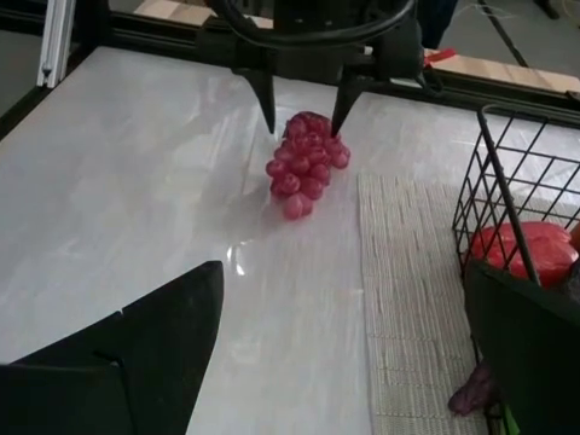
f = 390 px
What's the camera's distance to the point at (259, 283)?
315 mm
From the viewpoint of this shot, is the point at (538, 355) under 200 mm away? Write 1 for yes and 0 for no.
1
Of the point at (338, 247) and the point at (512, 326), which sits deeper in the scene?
The point at (338, 247)
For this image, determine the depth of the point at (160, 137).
426 mm
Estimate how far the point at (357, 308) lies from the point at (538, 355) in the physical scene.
239 mm
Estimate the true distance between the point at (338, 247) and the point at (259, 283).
80 mm
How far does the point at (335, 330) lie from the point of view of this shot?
294 mm
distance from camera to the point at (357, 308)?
307 mm
